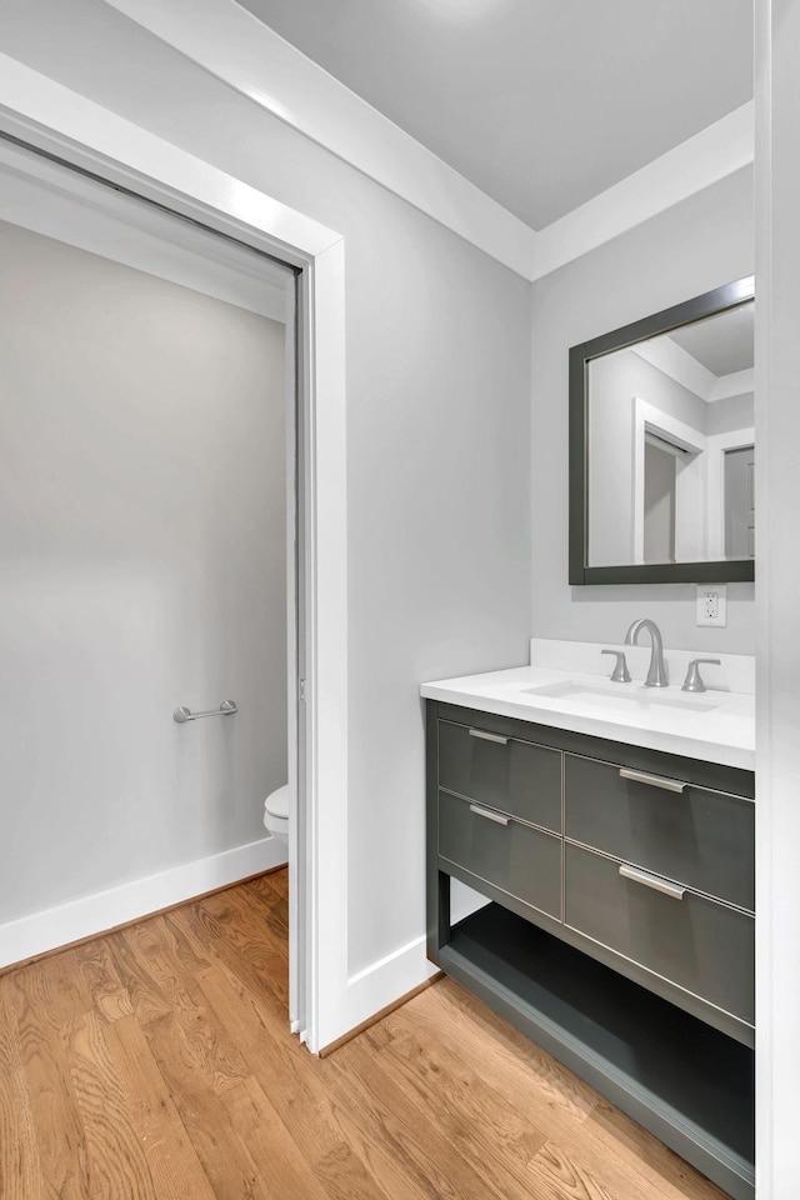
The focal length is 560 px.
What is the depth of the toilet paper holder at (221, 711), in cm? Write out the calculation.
Opposite edges: (172, 718), (237, 706)
Physical size ≈ 25.7 cm
Apparent size = √((237 − 172)² + (718 − 706)²) = 66 px
Depth = focal length × physical size ÷ apparent size = 560 × 25.7 ÷ 66 = 218.1 cm
